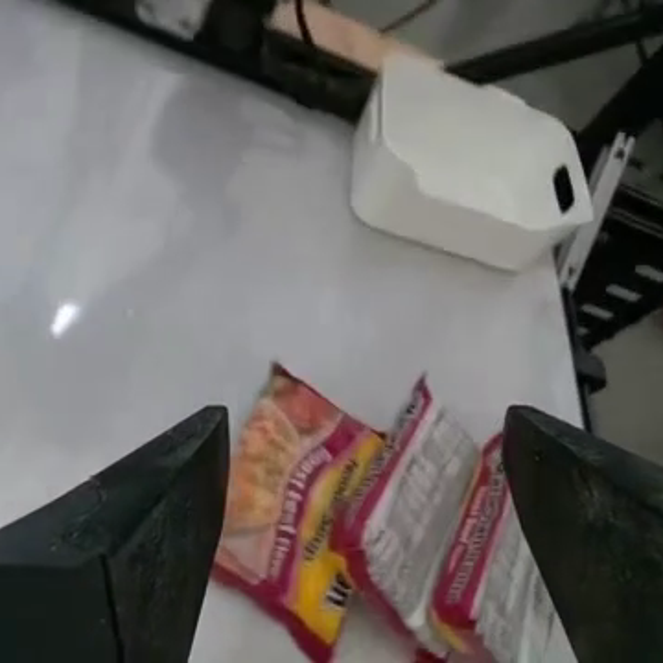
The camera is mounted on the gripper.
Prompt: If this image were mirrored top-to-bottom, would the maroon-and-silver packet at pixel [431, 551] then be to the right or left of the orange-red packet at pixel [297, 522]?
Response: right

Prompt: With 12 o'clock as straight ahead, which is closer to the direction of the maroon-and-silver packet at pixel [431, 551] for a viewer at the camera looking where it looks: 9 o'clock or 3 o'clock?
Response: 3 o'clock

